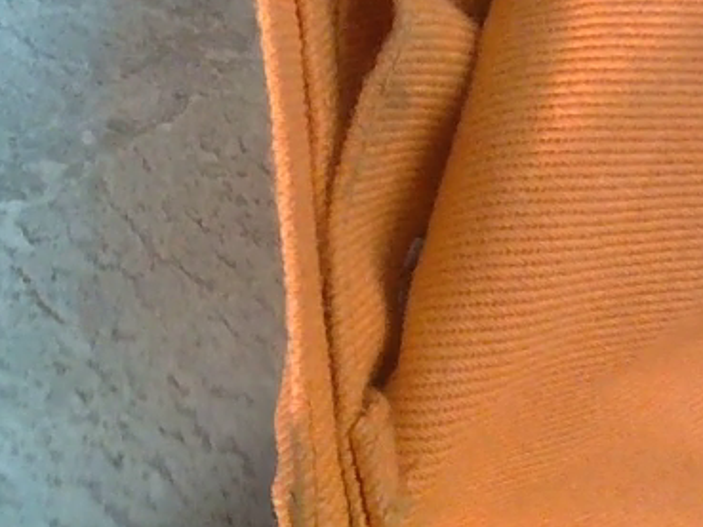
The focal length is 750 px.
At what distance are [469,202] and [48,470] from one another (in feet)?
0.258

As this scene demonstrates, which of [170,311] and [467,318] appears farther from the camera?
[170,311]

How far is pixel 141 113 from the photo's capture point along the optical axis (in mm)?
117

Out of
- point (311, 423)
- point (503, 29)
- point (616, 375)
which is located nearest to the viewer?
point (311, 423)

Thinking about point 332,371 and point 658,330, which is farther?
point 658,330

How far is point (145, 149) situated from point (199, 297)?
0.026 m

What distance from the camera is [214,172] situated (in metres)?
0.123

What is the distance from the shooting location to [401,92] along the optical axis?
0.290ft

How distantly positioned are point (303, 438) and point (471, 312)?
2.7 cm

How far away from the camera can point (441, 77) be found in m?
0.091

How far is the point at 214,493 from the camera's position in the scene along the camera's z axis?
12.9 cm

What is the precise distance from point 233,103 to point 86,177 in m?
0.027

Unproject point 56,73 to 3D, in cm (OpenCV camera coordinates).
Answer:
(-4.4, -2.8, 11.0)

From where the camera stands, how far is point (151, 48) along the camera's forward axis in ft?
0.382

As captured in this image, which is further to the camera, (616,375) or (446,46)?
(616,375)

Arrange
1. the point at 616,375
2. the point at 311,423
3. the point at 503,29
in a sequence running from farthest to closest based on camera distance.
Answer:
the point at 616,375 > the point at 503,29 > the point at 311,423

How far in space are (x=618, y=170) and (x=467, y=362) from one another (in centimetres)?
3.2

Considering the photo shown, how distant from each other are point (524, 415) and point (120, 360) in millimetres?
64

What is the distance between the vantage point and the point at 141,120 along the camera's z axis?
0.117 m

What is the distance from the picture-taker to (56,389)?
0.115m

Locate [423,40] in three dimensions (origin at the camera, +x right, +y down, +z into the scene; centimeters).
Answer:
(0.8, -2.6, 8.9)

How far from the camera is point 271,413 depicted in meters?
0.133

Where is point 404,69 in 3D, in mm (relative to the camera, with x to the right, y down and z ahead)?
(6, -22, 88)
